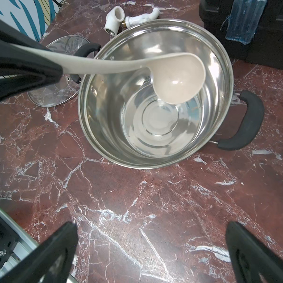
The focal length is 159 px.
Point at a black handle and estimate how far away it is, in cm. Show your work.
Pixel: (245, 122)
Edge pixels: (226, 149), (258, 97)
Apparent size = sqrt((258 - 226)**2 + (149 - 97)**2) = 61 px
True size ~ 7.8 cm
Distance = focal length * true size / apparent size = 159 * 7.8 / 61 = 20.3 cm
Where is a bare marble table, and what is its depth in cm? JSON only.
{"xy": [147, 196], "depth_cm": 32.9}
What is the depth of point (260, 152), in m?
0.30
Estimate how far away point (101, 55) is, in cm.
31.3
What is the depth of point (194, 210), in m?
0.30
